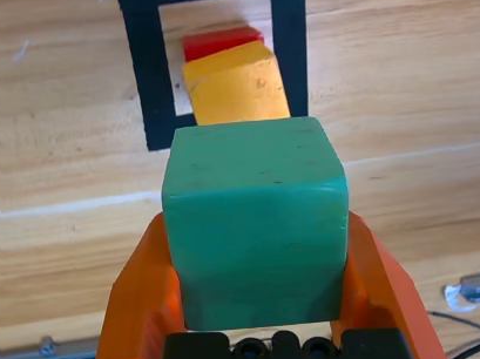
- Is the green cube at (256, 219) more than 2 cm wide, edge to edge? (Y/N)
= Y
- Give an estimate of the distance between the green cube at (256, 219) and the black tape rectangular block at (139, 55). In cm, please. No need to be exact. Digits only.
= 19
